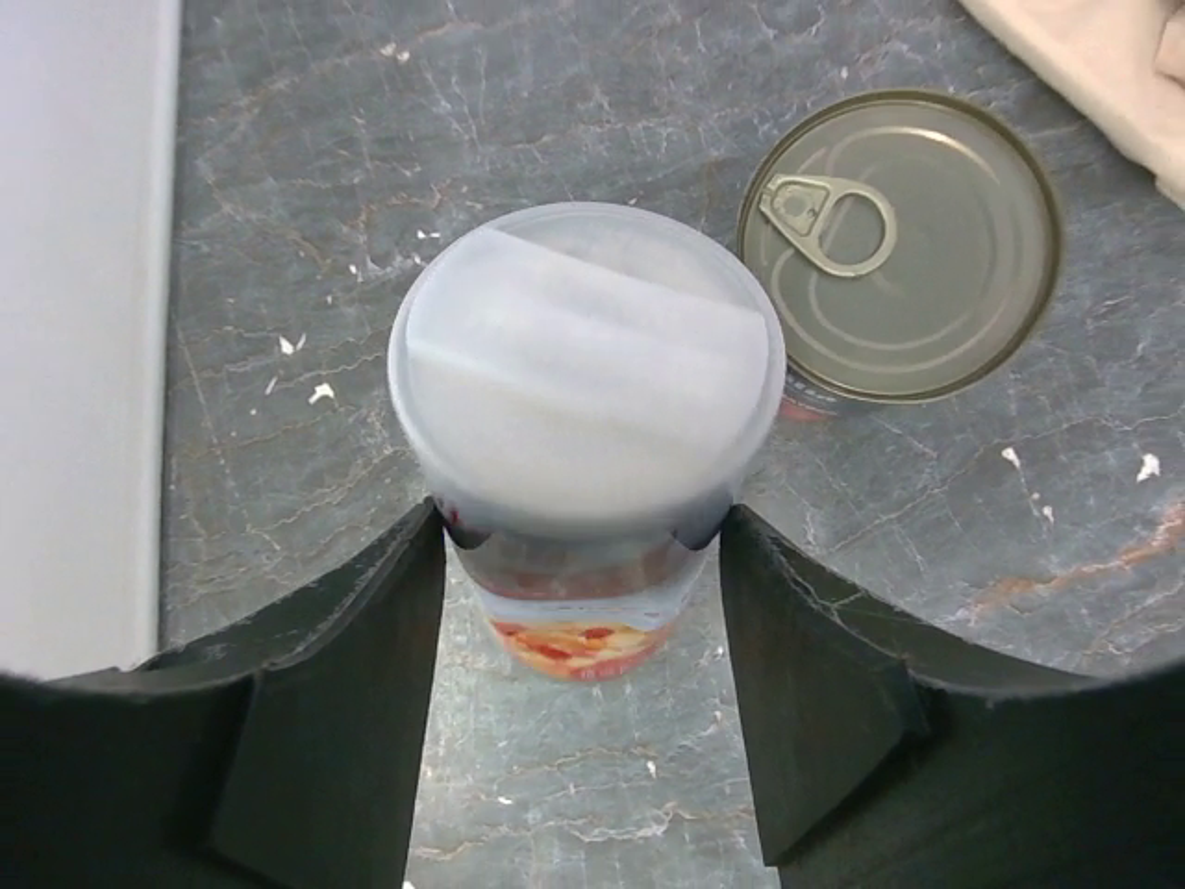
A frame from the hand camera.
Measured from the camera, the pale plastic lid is 4.7 inches away.
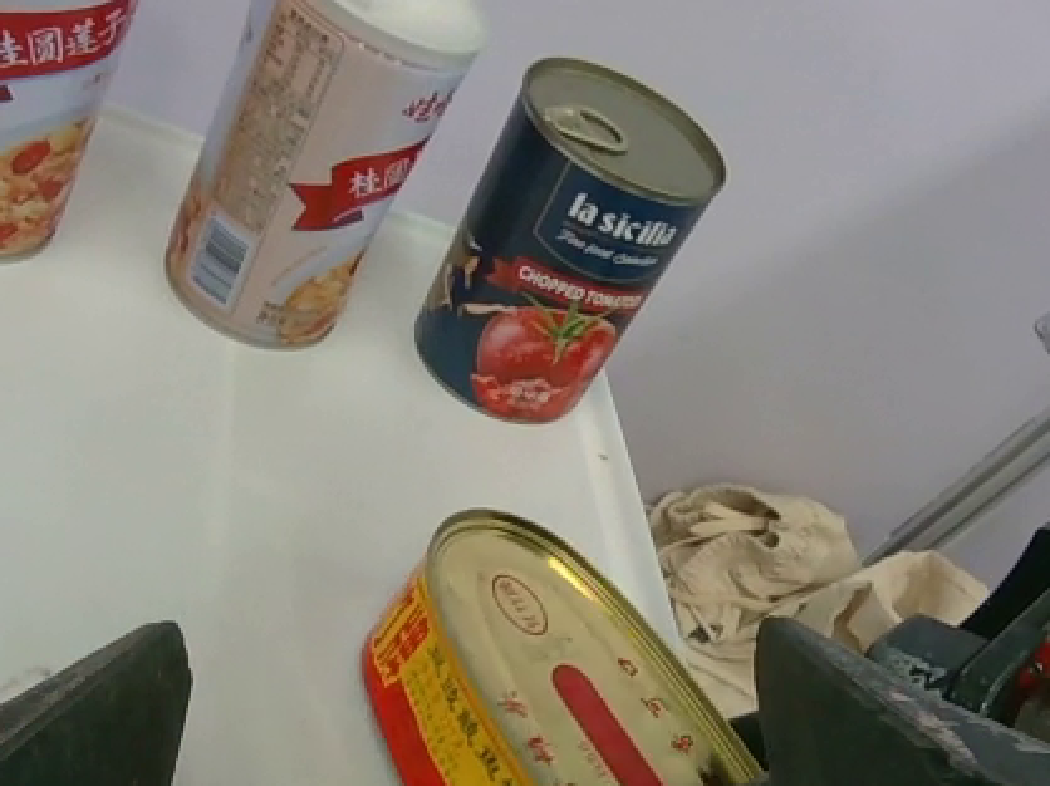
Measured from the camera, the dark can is 11.9 inches away.
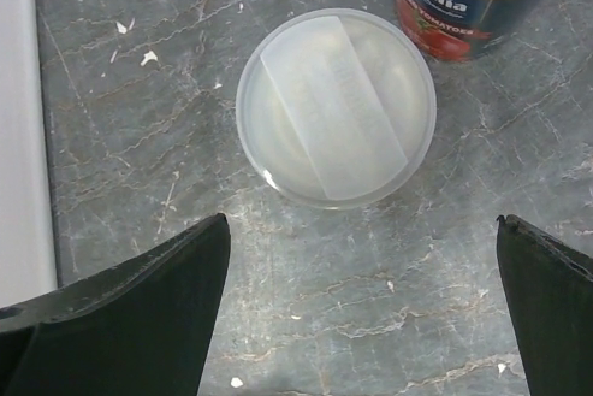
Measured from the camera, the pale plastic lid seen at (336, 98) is 6.0 inches away.
